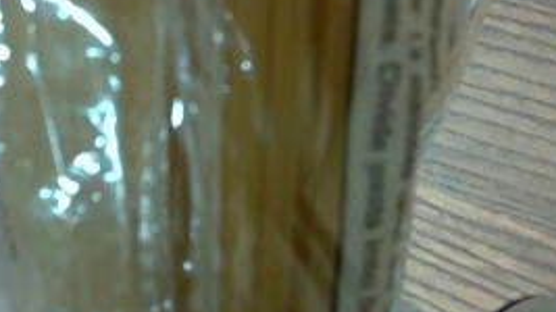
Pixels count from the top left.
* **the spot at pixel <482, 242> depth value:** 33 cm.
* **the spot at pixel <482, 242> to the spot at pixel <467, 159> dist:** 4 cm.
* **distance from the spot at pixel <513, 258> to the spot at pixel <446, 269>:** 3 cm.
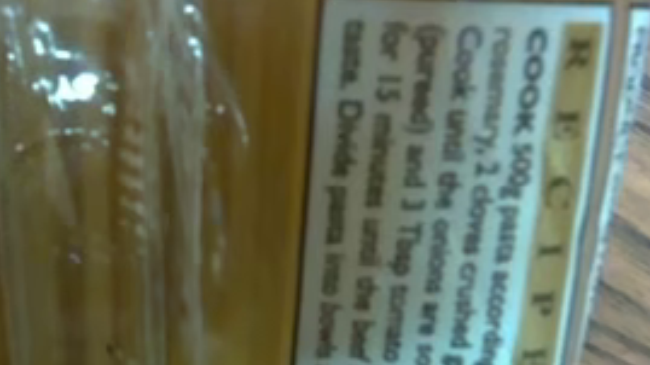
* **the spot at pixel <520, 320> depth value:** 6 cm.
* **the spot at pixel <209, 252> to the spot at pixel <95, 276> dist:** 1 cm.
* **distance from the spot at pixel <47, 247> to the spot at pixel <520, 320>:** 4 cm.
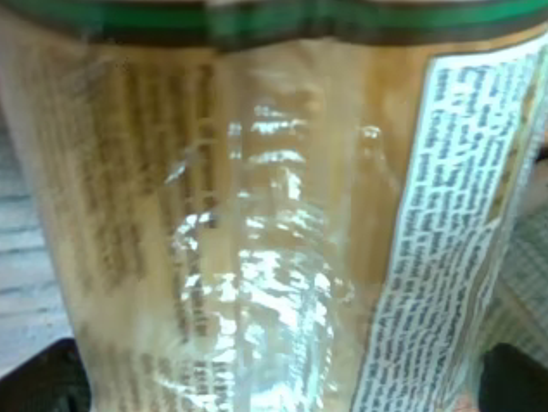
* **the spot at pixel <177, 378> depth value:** 8 cm.
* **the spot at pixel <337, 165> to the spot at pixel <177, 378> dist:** 4 cm.
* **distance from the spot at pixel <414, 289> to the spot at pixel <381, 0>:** 4 cm.
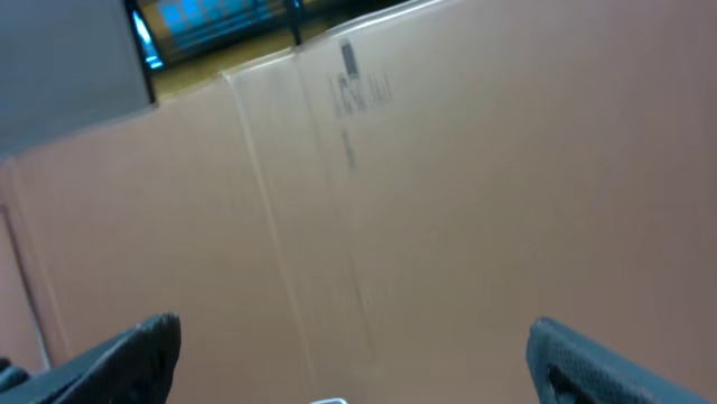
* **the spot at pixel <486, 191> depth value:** 63 cm.
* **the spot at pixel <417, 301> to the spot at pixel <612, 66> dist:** 51 cm.
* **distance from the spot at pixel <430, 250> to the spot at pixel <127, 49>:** 269 cm.
